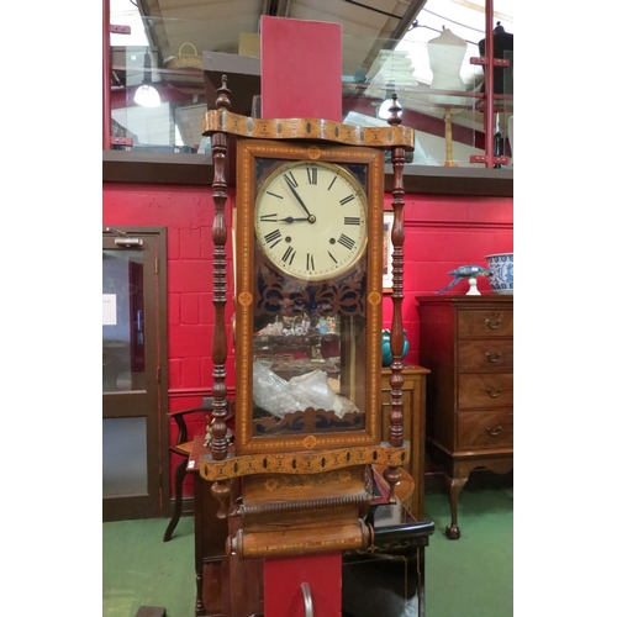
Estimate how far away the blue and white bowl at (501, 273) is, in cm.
213.7
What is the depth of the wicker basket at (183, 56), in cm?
213.9
